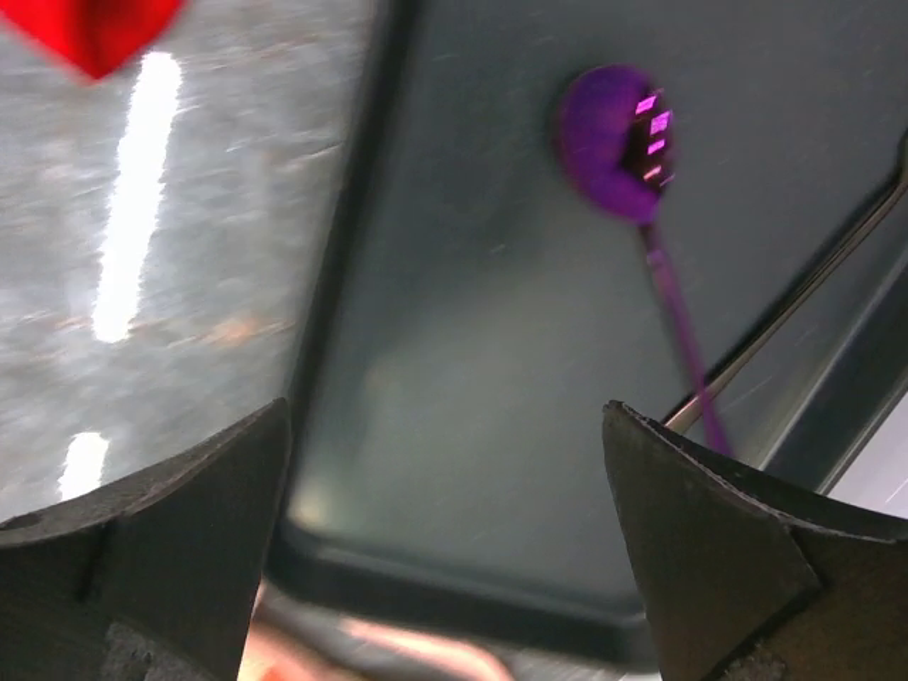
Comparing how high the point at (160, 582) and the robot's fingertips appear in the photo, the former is lower.
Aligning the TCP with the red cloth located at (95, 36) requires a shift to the left.
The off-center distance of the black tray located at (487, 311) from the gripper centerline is 17 mm right.
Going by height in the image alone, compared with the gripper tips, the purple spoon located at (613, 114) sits higher.
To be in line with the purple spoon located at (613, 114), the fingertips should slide 58 mm right.
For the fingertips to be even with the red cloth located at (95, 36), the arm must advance 105 mm.
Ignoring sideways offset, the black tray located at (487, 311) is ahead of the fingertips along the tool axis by 78 mm.
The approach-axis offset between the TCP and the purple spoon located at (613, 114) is 101 mm.
